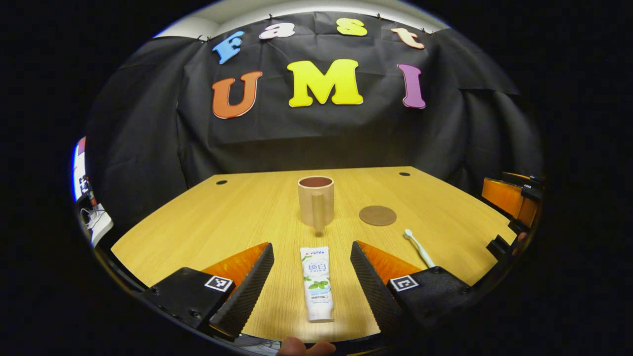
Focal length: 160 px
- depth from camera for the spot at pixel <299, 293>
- approx. 152 millimetres
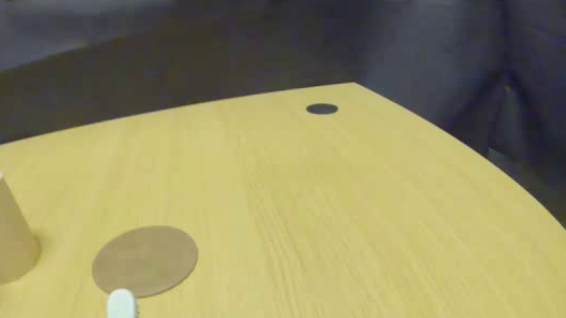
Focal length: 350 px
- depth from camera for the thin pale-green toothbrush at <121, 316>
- approx. 119 millimetres
